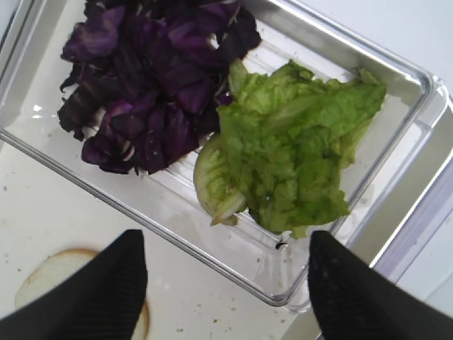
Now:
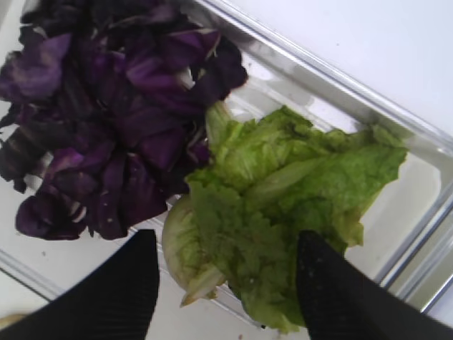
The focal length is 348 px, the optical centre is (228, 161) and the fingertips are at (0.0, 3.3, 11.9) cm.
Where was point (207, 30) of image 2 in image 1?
[229, 1]
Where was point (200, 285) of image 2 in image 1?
[226, 208]
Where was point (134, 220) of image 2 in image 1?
[173, 156]
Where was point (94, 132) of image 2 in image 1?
[142, 83]
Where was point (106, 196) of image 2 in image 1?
[152, 134]
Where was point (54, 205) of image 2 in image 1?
[110, 144]
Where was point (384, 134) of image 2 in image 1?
[369, 76]
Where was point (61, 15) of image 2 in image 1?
out of view
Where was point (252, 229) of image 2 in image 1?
[267, 150]
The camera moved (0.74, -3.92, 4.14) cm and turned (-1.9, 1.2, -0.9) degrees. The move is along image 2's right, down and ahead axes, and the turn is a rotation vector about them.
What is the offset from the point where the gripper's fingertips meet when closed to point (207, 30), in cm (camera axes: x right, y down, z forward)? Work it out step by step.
Match in image 1: (229, 1)
Lens distortion: small
Without the rotation = (229, 1) rotated by (1.9, -1.2, 0.9) degrees = (224, -13)
Disparity in y = -13 - 30 = -43 px
Pixels from centre = -13 - 161 = -174 px
Depth = (focal length * move down - pixels from centre * move ahead) / disparity = (348 * (-3.92) - (-174) * 4.14) / (-43) = (-1364.16 - (-720.36)) / (-43) = -643.8 / (-43) = 15.0 cm
Right of the camera = (x - centre x) * depth / focal length = (207 - 228) * 15.0 / 348 = -0.9 cm
Down from the camera = (y - centre y) * depth / focal length = (30 - 161) * 15.0 / 348 = -5.6 cm
Offset = (right, down, depth) - fingertips = (-0.9, -5.6, 15.0) - (0.0, 3.3, 11.9) = (-0.9, -8.9, 3.1) cm
Between the fingers? no
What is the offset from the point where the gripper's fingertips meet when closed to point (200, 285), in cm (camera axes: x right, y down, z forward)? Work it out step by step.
Match in image 1: (226, 208)
Lens distortion: small
Without the rotation = (226, 208) rotated by (1.9, -1.2, 0.9) degrees = (218, 196)
Disparity in y = 196 - 285 = -89 px
Pixels from centre = 196 - 161 = 35 px
Depth = (focal length * move down - pixels from centre * move ahead) / disparity = (348 * (-3.92) - 35 * 4.14) / (-89) = (-1364.16 - 144.9) / (-89) = -1509.06 / (-89) = 17.0 cm
Right of the camera = (x - centre x) * depth / focal length = (200 - 228) * 17.0 / 348 = -1.4 cm
Down from the camera = (y - centre y) * depth / focal length = (285 - 161) * 17.0 / 348 = 6.1 cm
Offset = (right, down, depth) - fingertips = (-1.4, 6.1, 17.0) - (0.0, 3.3, 11.9) = (-1.4, 2.8, 5.1) cm
Between the fingers? no
